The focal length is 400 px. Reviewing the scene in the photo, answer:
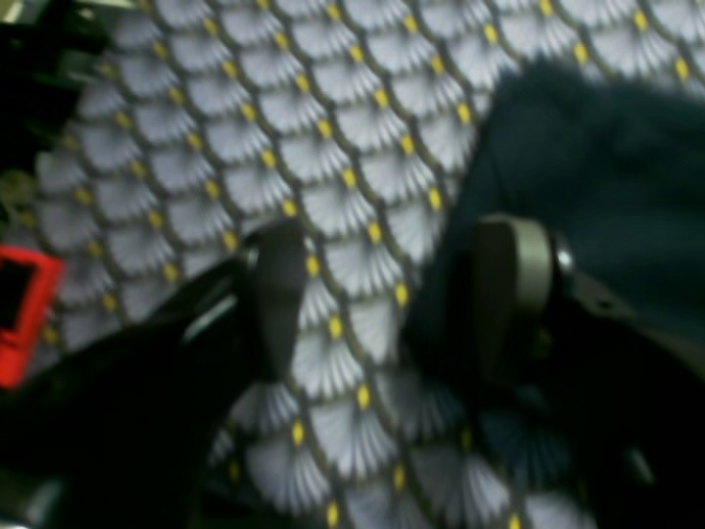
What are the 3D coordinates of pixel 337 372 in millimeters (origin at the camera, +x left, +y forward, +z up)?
(5, 152, -41)

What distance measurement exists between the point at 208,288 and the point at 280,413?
0.082 metres

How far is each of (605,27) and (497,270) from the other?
0.145 metres

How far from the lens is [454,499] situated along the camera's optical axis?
0.132 m

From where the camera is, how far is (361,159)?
17.3 cm

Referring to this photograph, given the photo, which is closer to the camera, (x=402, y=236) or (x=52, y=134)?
(x=402, y=236)

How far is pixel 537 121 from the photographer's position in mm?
158

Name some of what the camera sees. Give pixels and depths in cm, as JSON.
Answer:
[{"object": "T-shirt", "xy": [649, 190], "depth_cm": 14.2}]

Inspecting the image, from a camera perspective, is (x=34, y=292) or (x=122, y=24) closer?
(x=34, y=292)

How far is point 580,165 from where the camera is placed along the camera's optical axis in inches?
5.91

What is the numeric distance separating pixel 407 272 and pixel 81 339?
0.464ft

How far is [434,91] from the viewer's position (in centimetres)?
17.3

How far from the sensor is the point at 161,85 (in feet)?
0.676

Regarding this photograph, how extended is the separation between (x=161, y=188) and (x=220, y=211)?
3.2 centimetres

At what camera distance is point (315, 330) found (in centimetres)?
15.9

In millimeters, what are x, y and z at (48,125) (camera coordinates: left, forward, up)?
(570, 810, 263)

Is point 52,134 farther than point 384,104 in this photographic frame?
Yes

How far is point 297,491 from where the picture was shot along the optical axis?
5.69 inches
